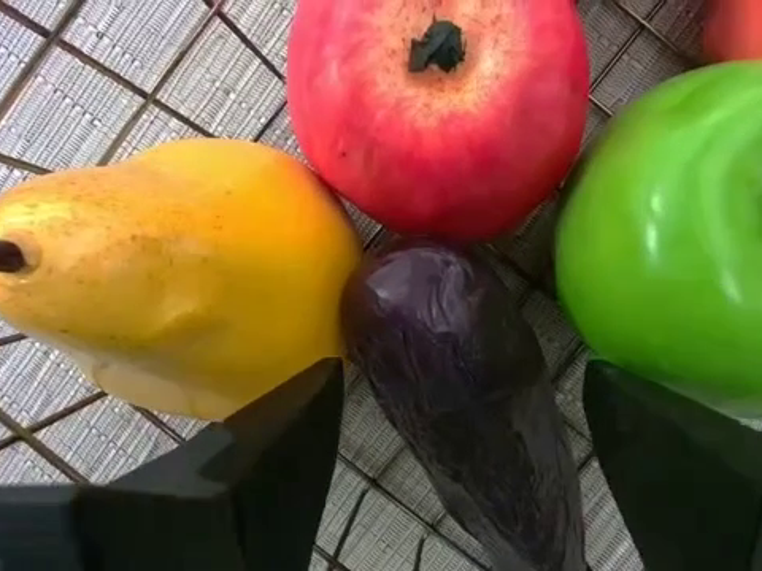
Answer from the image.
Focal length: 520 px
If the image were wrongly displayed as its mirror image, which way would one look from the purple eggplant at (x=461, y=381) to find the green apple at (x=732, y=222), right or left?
left

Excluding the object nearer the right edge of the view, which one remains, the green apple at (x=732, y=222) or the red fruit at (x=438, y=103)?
the red fruit

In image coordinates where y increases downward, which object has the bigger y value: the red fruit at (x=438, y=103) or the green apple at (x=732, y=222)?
the green apple

